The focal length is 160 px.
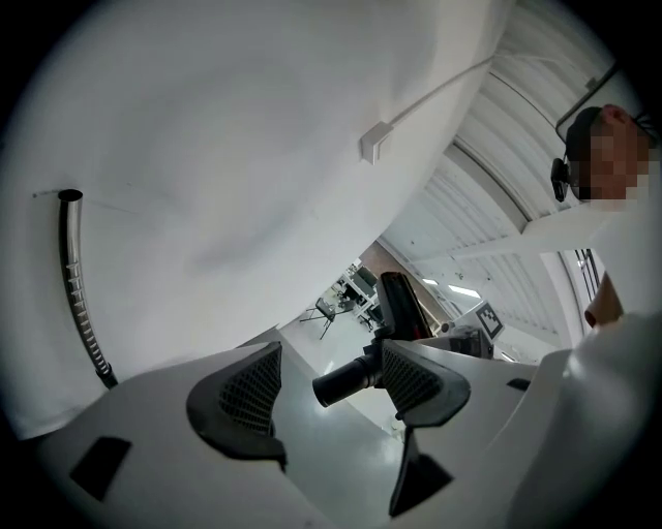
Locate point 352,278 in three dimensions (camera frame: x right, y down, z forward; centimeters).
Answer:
(55.8, 34.4, 404.6)

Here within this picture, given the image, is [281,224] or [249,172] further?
[281,224]

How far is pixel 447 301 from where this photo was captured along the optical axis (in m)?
4.963

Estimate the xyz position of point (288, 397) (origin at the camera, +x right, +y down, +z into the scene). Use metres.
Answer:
(-0.331, 1.025, 0.973)

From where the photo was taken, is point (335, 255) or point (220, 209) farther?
point (335, 255)

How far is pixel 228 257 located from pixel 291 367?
1.311 meters

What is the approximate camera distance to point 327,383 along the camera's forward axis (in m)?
0.158

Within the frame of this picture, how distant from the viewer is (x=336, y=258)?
1261 millimetres

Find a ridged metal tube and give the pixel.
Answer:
(78,284)

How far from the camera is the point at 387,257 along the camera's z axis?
5861 millimetres

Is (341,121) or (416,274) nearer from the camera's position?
(341,121)

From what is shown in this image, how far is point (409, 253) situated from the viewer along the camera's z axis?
5.076 metres

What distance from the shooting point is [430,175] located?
5.455 ft

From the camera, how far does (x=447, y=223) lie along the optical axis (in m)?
2.292

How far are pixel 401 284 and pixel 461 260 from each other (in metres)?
3.423

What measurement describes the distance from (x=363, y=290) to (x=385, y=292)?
3.855 metres

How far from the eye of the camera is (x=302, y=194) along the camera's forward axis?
14.00 inches

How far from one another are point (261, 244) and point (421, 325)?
0.389 meters
